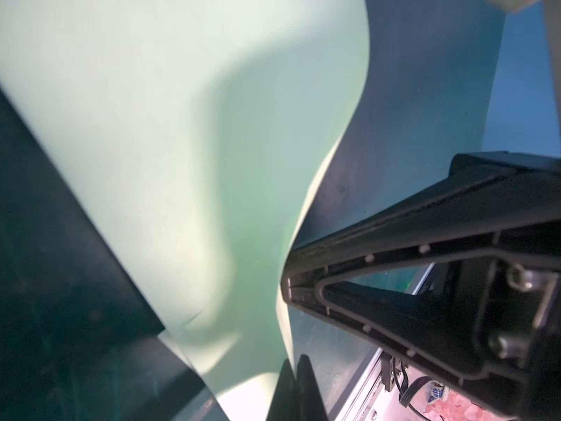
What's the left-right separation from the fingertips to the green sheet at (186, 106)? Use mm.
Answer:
Left by 24 millimeters
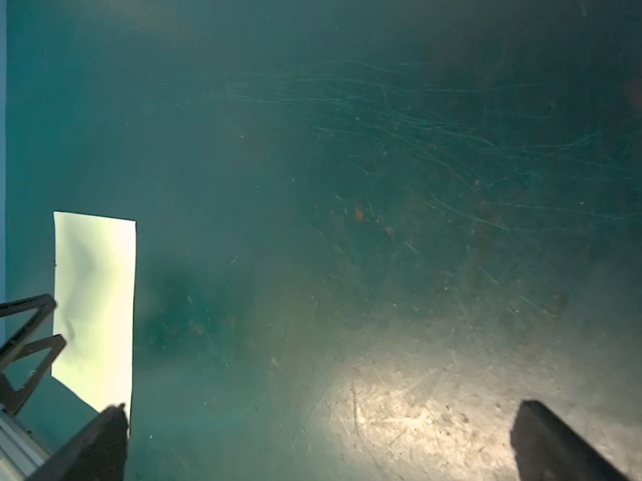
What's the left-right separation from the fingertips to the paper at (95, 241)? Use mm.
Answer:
Left by 230 millimeters
